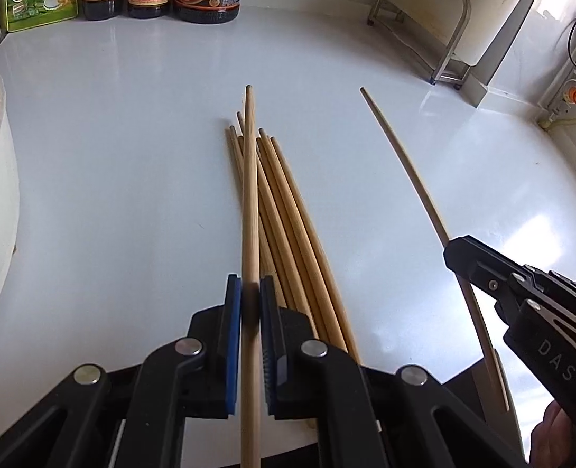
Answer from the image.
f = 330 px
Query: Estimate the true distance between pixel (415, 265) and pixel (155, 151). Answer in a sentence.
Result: Taking depth into account, pixel (415, 265) and pixel (155, 151) are 23 cm apart.
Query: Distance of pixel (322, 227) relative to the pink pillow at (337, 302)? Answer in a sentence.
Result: This image doesn't seem to have a pink pillow in it.
